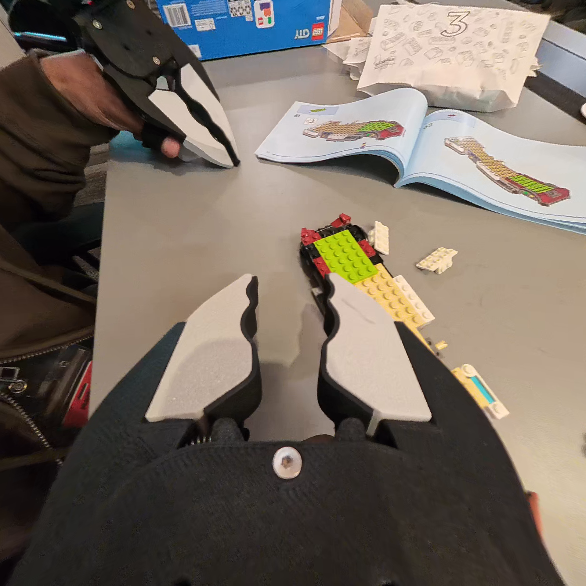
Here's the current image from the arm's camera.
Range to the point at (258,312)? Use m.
0.204
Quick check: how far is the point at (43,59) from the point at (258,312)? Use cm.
32.0
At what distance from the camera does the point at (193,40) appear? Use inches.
15.8
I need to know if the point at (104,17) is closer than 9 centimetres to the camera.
Nope.
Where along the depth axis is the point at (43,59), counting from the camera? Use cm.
23.5
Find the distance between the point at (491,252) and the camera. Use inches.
8.6
